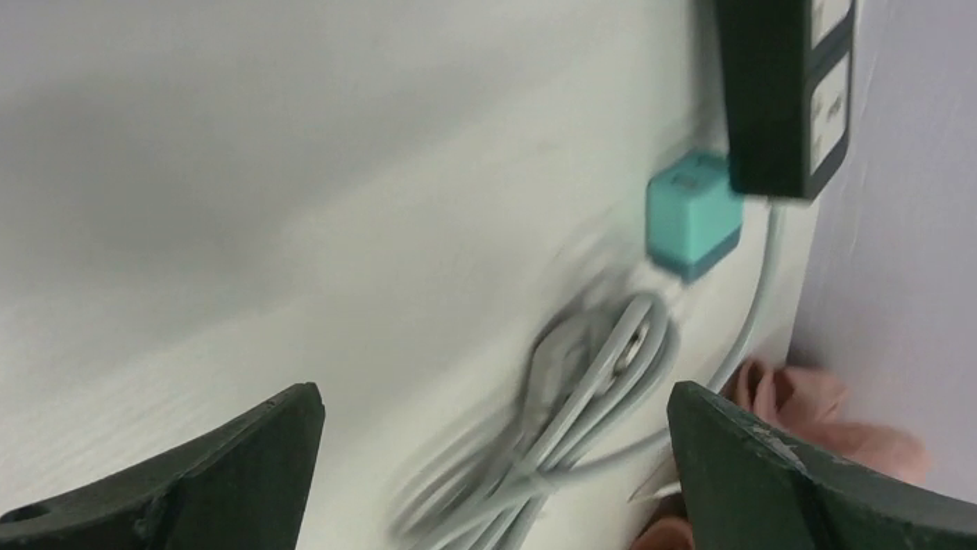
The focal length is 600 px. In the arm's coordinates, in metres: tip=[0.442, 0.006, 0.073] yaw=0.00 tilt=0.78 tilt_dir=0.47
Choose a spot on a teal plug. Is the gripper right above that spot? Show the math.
Teal plug: at (694, 204)
Where the gripper would land: (365, 301)
Error right in the image ≈ 0.140 m
Error up in the image ≈ 0.003 m
Image right, in the arm's axes = (cos(yaw), sin(yaw)) = (cos(0.00), sin(0.00)) = (1.000, 0.000)
Image up, in the arm's axes = (-sin(yaw), cos(yaw)) = (0.000, 1.000)
Move = error right × image right + error up × image up = 0.140 × (1.000, 0.000) + 0.003 × (0.000, 1.000) = (0.140, 0.003) m
Goal = tip + move = (0.442, 0.006) + (0.140, 0.003) = (0.582, 0.009) m
Length of the move = √(0.140² + 0.003²) = 0.140 m
Lined up (within 0.02 m)? 0.140 ≥ 0.02, so no
